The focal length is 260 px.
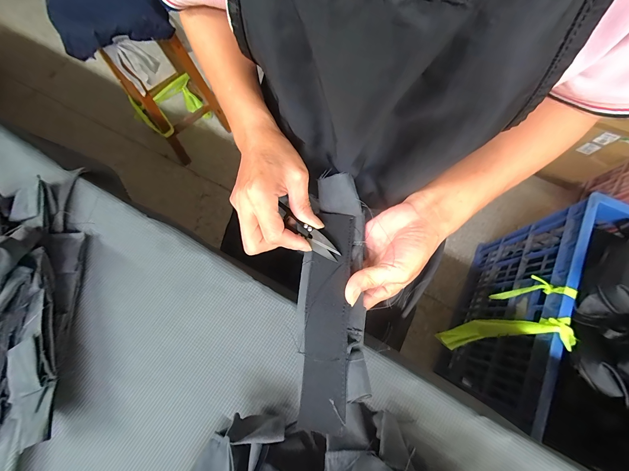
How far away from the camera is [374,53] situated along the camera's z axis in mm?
133

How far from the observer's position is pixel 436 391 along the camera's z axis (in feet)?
0.971

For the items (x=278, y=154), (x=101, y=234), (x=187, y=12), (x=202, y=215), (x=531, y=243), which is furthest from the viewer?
(x=202, y=215)

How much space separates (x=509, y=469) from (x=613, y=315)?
537 mm

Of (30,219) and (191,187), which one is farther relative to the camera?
(191,187)

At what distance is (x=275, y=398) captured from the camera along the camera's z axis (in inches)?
11.56

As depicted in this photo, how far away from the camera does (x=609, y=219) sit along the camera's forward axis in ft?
2.408

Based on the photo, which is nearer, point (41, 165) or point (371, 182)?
point (371, 182)

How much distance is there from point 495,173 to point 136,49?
969 mm

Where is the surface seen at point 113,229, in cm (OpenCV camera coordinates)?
(-26.4, -0.8, 34.8)

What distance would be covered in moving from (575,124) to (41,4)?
2.724m

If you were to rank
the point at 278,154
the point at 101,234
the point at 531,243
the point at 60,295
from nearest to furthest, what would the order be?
the point at 278,154 → the point at 60,295 → the point at 101,234 → the point at 531,243

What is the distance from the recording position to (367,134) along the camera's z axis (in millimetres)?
191

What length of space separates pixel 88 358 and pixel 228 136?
1.243 m

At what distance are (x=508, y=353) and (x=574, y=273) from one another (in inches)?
10.70

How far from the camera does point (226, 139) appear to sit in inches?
53.09

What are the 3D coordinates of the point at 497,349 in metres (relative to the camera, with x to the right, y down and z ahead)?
(0.540, 0.337, 0.781)

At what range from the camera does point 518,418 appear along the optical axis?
581 millimetres

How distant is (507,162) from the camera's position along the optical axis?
242 mm

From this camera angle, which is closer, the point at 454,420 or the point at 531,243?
the point at 454,420

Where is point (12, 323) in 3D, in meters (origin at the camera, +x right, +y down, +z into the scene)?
(-0.327, 0.096, 0.286)

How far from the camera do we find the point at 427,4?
4.15 inches

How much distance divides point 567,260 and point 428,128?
75.4cm
